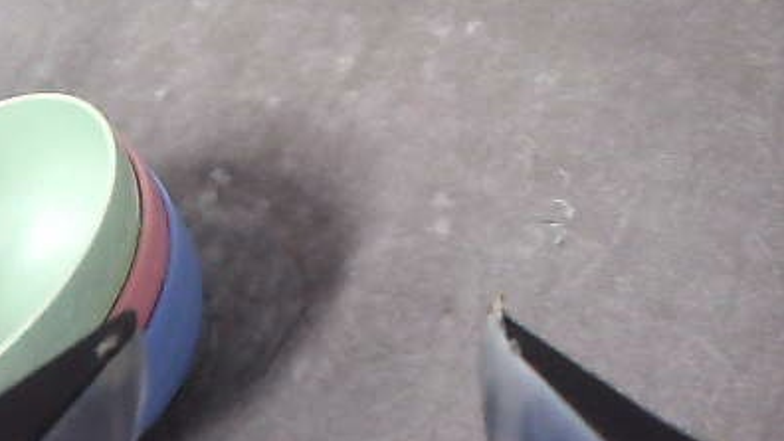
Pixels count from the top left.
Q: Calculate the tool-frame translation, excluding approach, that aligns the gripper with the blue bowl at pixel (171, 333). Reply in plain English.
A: Aligning the claw with the blue bowl at pixel (171, 333) in the gripper's frame takes 56 millimeters left and 119 millimeters down.
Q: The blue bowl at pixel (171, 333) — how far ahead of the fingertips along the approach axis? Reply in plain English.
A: Something like 190 millimeters.
